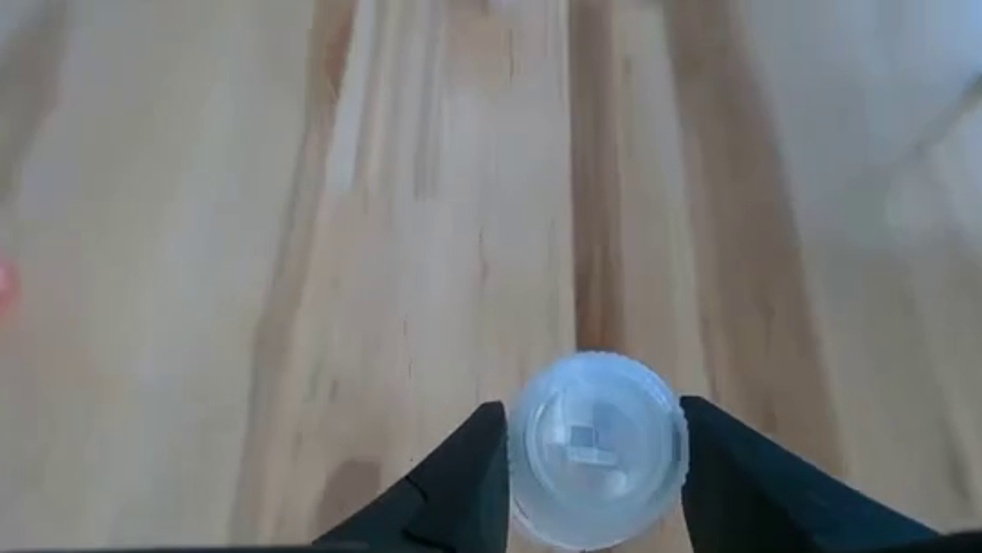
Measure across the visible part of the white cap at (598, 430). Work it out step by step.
Real span ≈ 3.2 cm
Endpoints: (598, 353), (598, 548)
Span in pixels = 548 − 353 = 195 px
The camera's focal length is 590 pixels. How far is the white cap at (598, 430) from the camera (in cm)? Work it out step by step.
Distance = focal length × real span / span in pixels = 590 × 3.2 / 195 = 9.7 cm
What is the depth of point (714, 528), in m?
0.082
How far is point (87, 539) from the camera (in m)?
0.149
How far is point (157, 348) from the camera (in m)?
0.172
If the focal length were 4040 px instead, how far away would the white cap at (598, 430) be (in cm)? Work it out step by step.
Distance = focal length × real span / span in pixels = 4040 × 3.2 / 195 = 66.3 cm
